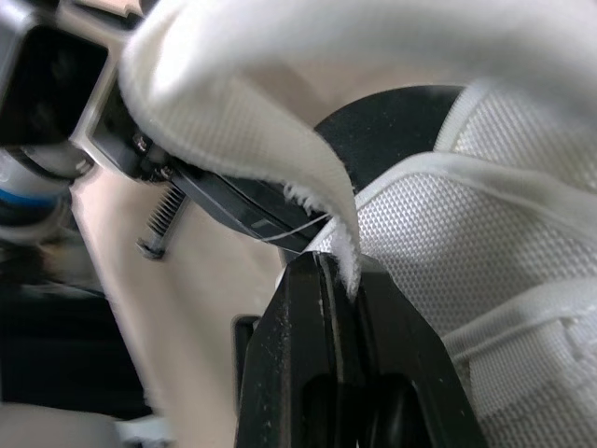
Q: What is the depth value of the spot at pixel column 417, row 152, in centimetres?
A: The camera is 9.5 cm from the spot at pixel column 417, row 152.
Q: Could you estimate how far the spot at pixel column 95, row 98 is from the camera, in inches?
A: I'd estimate 5.1 in.
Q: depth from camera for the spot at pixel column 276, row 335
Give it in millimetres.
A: Roughly 62 mm from the viewpoint.
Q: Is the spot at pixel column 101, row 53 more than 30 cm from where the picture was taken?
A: no
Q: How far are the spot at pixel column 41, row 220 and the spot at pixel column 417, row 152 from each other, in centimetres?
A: It comes to 25.6 cm.
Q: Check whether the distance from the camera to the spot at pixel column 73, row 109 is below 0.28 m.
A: yes
